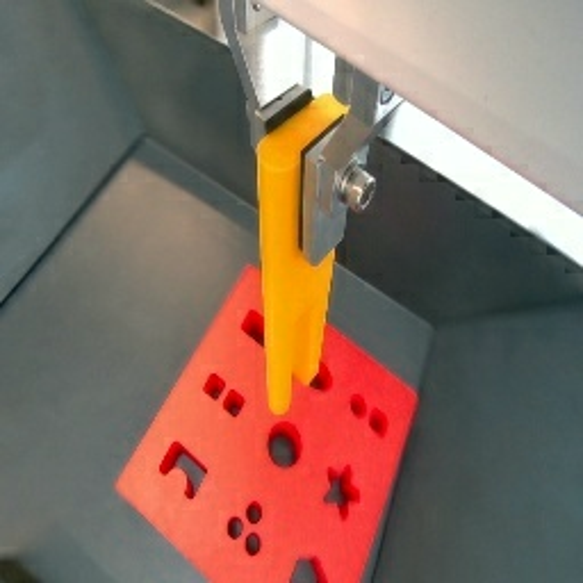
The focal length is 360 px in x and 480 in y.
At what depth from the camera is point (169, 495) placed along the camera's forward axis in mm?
337

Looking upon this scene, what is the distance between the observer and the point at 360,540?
0.343 m

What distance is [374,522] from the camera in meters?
0.350

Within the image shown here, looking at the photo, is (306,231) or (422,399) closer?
(306,231)

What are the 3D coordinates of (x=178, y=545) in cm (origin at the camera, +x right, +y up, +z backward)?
(-9.7, -17.5, -32.3)

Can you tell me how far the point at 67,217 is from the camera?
1.581 feet

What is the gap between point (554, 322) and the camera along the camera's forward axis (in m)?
0.392

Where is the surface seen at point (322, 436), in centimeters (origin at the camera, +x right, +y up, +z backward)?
(4.0, -11.5, -37.5)

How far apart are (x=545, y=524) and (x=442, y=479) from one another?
0.307 ft

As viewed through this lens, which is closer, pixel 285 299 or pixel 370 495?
pixel 285 299

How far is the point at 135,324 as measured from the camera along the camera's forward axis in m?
0.447

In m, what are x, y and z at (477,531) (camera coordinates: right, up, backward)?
(0.183, -0.172, -0.335)

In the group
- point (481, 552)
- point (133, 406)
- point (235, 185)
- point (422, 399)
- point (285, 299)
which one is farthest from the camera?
point (235, 185)

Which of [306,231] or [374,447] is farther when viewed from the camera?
[374,447]

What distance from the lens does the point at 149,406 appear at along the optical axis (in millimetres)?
412

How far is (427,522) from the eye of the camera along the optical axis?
36.8 cm

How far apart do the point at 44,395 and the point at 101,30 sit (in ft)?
1.244

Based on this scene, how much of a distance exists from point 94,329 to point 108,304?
0.029 metres

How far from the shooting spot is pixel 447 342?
0.471 metres

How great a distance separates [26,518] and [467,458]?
46.0 cm

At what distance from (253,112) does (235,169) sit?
39.7cm

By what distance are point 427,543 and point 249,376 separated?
8.73 inches

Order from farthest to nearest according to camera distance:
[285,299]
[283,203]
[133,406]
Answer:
[133,406], [285,299], [283,203]
